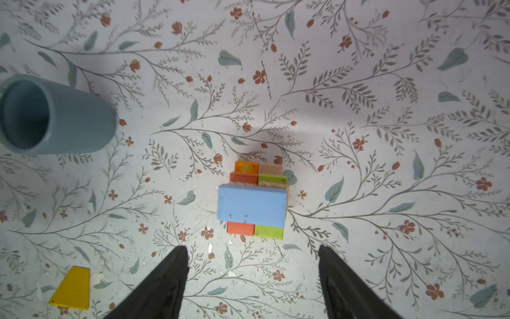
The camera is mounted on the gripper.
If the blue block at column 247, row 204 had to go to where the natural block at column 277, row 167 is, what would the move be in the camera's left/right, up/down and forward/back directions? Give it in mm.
33 millimetres to the right; 26 millimetres up; 55 millimetres forward
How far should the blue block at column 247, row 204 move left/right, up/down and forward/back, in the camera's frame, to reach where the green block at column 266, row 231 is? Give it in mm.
19 millimetres to the right; 34 millimetres down; 28 millimetres forward
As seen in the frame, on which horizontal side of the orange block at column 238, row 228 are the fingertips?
right
